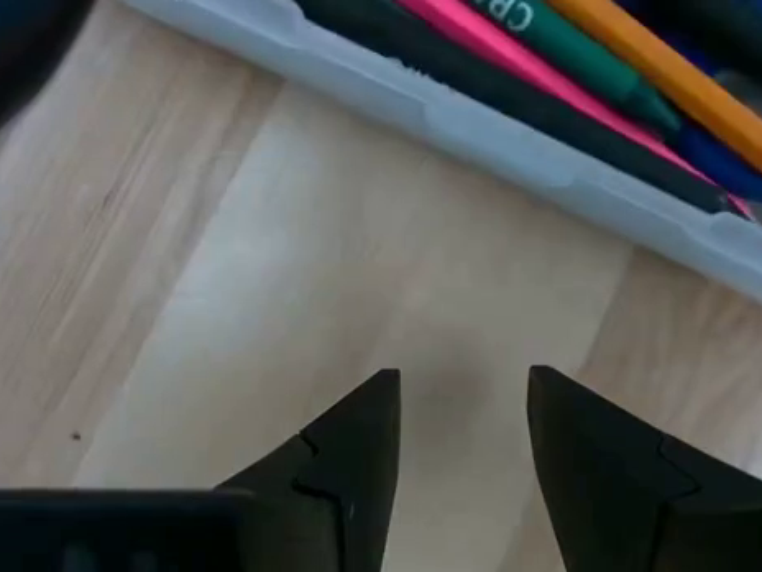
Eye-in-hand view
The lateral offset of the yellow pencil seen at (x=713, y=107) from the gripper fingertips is 5 cm to the right.
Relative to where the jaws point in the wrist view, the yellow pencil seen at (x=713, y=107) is 6 cm up.
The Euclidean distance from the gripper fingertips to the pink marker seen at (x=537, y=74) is 7 cm.
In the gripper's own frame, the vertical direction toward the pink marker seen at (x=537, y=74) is up.
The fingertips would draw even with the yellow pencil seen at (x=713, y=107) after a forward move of 2 cm.
